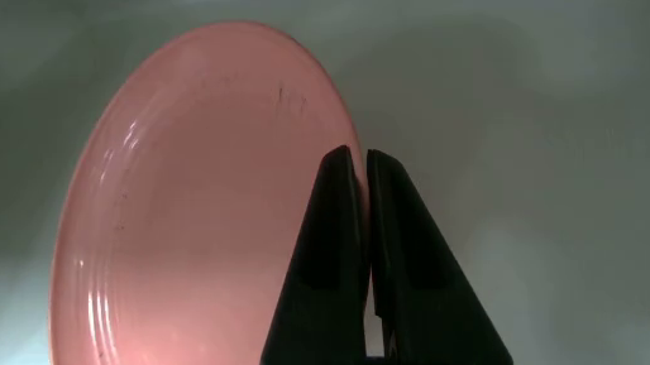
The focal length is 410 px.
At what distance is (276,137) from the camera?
14.9 centimetres

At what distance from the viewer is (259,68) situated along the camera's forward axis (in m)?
0.15

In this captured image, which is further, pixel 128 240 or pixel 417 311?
pixel 128 240

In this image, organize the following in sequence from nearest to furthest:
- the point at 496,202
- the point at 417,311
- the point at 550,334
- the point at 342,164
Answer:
the point at 417,311, the point at 342,164, the point at 550,334, the point at 496,202

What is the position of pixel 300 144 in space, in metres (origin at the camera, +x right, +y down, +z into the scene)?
(-0.009, -0.013, 0.142)

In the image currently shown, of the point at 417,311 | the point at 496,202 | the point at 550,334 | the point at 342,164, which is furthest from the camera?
the point at 496,202

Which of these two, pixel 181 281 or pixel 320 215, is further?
pixel 181 281

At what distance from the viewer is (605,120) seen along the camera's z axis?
22.7cm

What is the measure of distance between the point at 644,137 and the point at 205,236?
230 mm

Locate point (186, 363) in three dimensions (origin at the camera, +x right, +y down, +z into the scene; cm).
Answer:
(-5.5, 7.1, 16.3)

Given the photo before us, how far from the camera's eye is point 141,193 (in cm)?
18.9

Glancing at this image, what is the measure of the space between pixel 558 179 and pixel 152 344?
210mm

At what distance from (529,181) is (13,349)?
31.6 centimetres

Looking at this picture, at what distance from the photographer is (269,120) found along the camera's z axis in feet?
0.49

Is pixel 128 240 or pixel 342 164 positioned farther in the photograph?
pixel 128 240

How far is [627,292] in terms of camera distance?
0.17 m

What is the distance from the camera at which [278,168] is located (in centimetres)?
14.9

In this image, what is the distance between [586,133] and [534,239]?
0.08m

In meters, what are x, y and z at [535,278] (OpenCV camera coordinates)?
(0.093, 0.043, 0.181)

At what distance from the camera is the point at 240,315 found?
0.516 ft

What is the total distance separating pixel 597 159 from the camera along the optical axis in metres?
0.21

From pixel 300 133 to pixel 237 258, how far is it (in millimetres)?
57

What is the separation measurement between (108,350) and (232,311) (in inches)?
2.53
